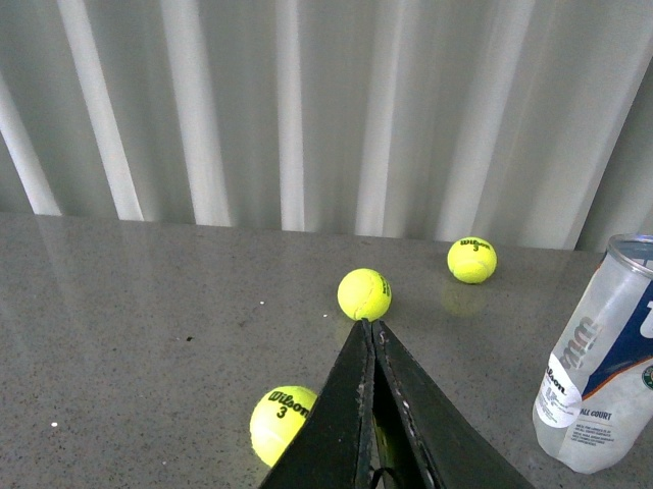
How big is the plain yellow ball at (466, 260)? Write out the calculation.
True size ≈ 6.8 cm
Opposite edges: (447, 260), (496, 260)
Size in the image = 496 - 447 = 49 px
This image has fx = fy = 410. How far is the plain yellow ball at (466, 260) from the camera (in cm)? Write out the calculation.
Depth = focal length * true size / size in the image = 410 * 6.8 / 49 = 56.9 cm
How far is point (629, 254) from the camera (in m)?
0.295
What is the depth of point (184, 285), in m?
0.572
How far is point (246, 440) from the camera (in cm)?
37.3
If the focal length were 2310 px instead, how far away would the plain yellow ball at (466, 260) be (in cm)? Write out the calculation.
Depth = focal length * true size / size in the image = 2310 * 6.8 / 49 = 320.6 cm
